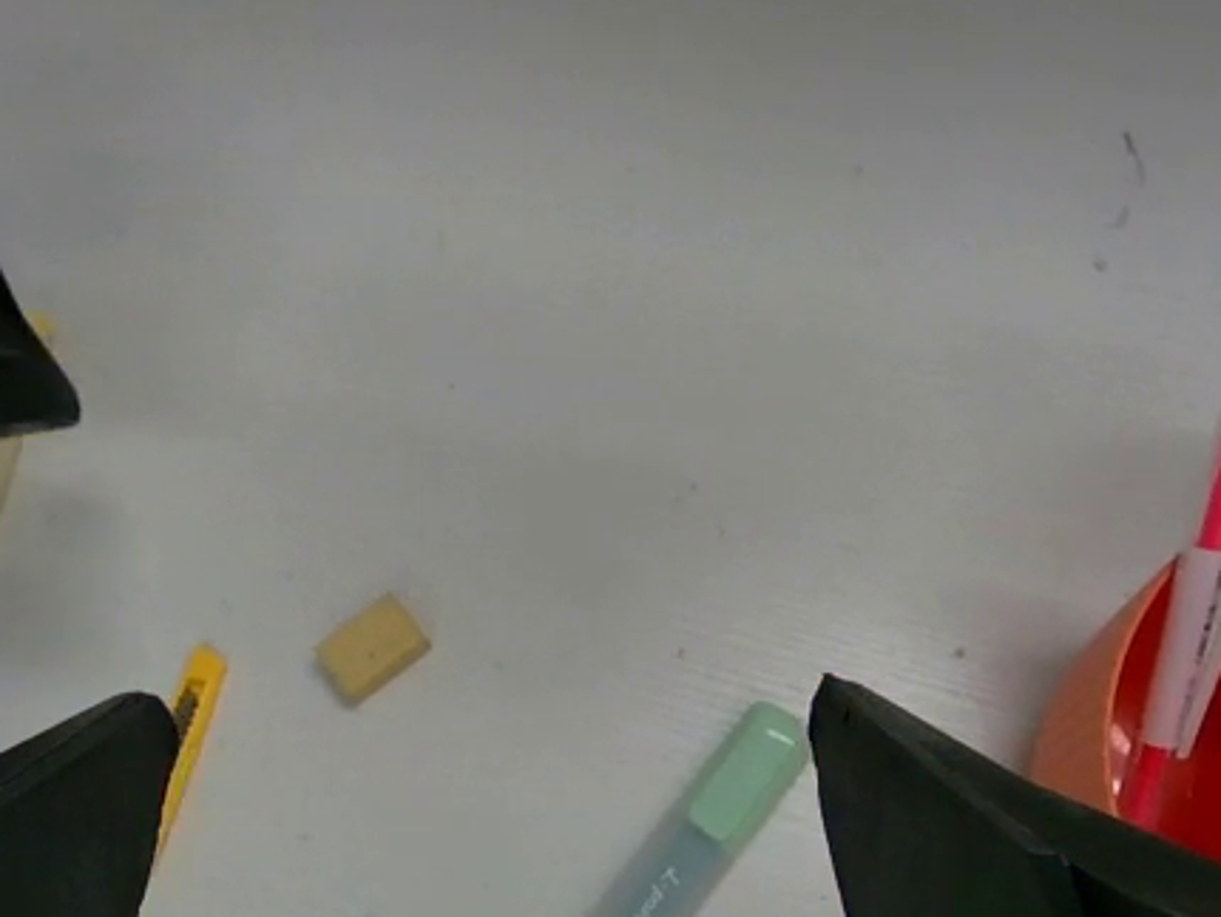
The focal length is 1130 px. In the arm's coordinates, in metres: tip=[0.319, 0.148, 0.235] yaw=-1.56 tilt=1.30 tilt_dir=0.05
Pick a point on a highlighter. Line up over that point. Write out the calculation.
Highlighter: pixel (651, 901)
Going straight down, the gripper lands at: (621, 912)
Offset right in the image ≈ 0.009 m
Offset up in the image ≈ 0.003 m
Image right, in the arm's axes = (cos(yaw), sin(yaw)) = (cos(-1.56), sin(-1.56)) = (0.011, -1.000)
Image up, in the arm's axes = (-sin(yaw), cos(yaw)) = (1.000, 0.011)
Move = offset right * image right + offset up * image up = 0.009 * (0.011, -1.000) + 0.003 * (1.000, 0.011) = (0.003, -0.009) m
Target = tip + move = (0.319, 0.148) + (0.003, -0.009) = (0.322, 0.139) m
Length of the move = sqrt(0.003^2 + (-0.009)^2) = 0.009 m
Already lined up (within 0.02 m)? 0.009 < 0.02, so yes
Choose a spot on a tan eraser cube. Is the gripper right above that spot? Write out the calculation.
Tan eraser cube: pixel (381, 643)
Going straight down, the gripper lands at: (621, 912)
Offset right in the image ≈ -0.074 m
Offset up in the image ≈ 0.087 m
Image right, in the arm's axes = (cos(yaw), sin(yaw)) = (cos(-1.56), sin(-1.56)) = (0.011, -1.000)
Image up, in the arm's axes = (-sin(yaw), cos(yaw)) = (1.000, 0.011)
Move = offset right * image right + offset up * image up = -0.074 * (0.011, -1.000) + 0.087 * (1.000, 0.011) = (0.086, 0.075) m
Target = tip + move = (0.319, 0.148) + (0.086, 0.075) = (0.405, 0.223) m
Length of the move = sqrt(0.086^2 + 0.075^2) = 0.114 m
Lined up (within 0.02 m)? 0.114 >= 0.02, so no
